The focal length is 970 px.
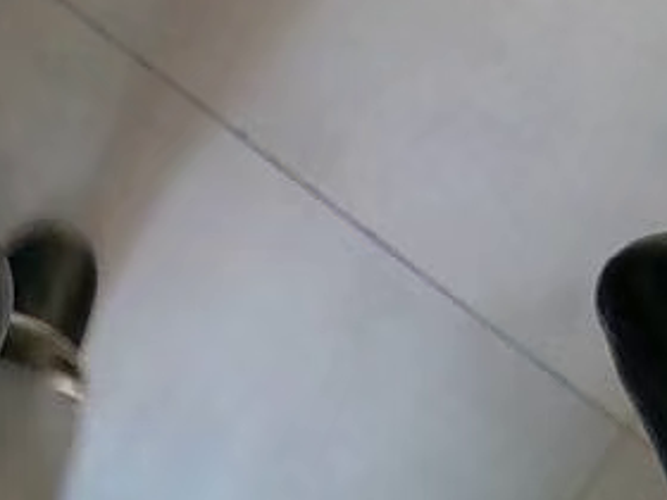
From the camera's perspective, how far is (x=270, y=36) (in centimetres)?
61.7

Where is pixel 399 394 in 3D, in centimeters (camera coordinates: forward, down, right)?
(66.9, 9.6, 4.3)

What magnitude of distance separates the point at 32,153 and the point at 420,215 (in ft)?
0.85

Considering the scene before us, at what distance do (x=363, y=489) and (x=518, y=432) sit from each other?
4.55 inches

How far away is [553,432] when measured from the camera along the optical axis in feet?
2.29

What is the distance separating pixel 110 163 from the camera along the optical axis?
60.7cm

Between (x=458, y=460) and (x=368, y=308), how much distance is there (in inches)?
4.84

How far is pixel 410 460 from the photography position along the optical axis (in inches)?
26.60

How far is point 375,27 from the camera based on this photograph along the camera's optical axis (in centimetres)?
63.3

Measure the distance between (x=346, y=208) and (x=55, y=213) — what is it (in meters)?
0.19

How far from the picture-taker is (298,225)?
64.2 centimetres

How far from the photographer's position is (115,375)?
2.049ft

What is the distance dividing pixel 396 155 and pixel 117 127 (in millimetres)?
185

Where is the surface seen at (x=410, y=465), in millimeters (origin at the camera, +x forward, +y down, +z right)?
(676, 145, 51)

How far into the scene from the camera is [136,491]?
0.64m

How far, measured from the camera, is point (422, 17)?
0.64m

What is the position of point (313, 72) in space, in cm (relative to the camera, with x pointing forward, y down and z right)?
(62.7, -11.6, -1.4)

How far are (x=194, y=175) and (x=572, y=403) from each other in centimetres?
30.8
